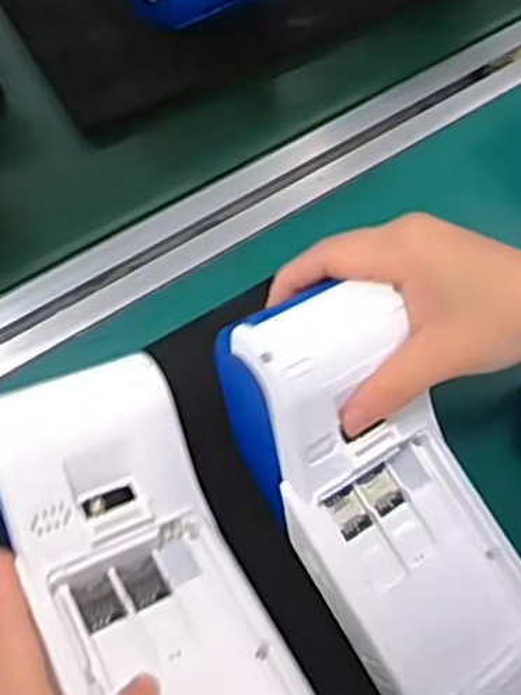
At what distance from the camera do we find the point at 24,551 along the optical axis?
30.6 centimetres

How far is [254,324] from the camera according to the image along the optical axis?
0.308 m

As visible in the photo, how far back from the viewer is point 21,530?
12.06 inches

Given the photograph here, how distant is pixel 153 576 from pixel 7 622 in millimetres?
62

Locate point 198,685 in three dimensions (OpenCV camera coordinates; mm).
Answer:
(-23, 123, 300)

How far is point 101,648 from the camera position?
30.5 cm

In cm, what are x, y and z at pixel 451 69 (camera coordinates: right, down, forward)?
(12.7, -18.5, 51.9)

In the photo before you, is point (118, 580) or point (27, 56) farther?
point (27, 56)

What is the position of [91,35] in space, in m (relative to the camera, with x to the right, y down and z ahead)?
(-0.107, -0.198, 0.488)

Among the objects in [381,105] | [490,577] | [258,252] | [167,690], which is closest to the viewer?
[167,690]

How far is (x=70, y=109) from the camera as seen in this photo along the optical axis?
18.50 inches

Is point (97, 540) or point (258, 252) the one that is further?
point (258, 252)

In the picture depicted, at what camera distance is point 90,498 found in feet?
1.058

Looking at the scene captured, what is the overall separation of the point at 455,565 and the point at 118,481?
14.6cm

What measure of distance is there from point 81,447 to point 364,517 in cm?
12.1

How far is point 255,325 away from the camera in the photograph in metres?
0.308

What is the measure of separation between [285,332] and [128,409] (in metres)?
0.075

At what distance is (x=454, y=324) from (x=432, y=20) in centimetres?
30.8

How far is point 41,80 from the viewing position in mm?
480

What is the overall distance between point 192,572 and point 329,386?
0.317 ft

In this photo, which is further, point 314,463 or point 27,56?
point 27,56

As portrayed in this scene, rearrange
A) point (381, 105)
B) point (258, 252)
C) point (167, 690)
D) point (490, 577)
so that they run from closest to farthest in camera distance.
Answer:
point (167, 690)
point (490, 577)
point (258, 252)
point (381, 105)

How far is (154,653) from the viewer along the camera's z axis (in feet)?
1.009
